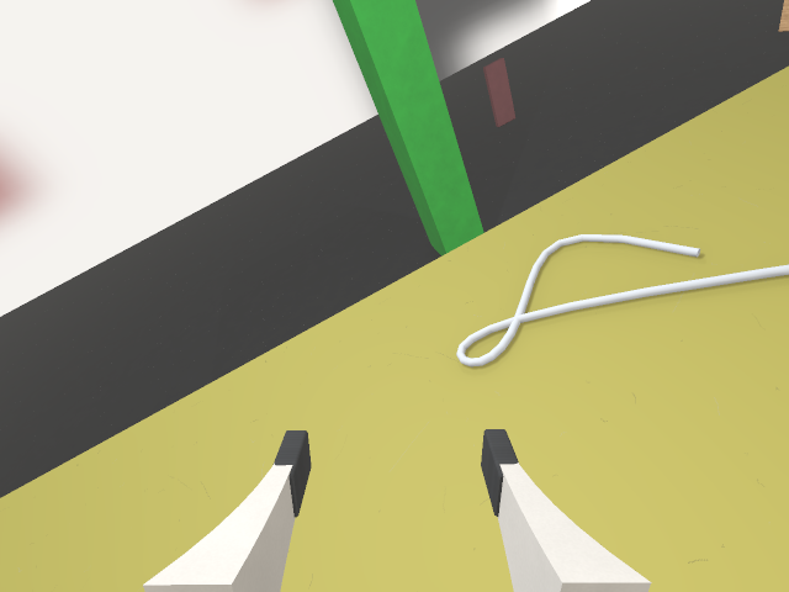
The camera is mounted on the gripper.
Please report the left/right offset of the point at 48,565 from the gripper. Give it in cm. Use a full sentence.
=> I need to move sideways to line up with the point at 48,565, and the move is 22.8 centimeters left.
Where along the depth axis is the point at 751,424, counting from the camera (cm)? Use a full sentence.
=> The estimated depth of the point at 751,424 from the camera is 16.0 centimeters.
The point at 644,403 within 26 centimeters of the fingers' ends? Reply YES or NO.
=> YES.
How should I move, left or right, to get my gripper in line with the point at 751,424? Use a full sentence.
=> In the photo, the point at 751,424 is found to the right of the gripper.
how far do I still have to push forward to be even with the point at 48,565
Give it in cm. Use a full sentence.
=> Counting only the direction the gripper points, the point at 48,565 is ahead of the jaw tips by 5.9 centimeters.
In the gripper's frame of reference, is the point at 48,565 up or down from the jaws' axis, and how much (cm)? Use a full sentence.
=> In the gripper's own frame, the point at 48,565's up/down displacement from the approach line is 15.0 centimeters down.
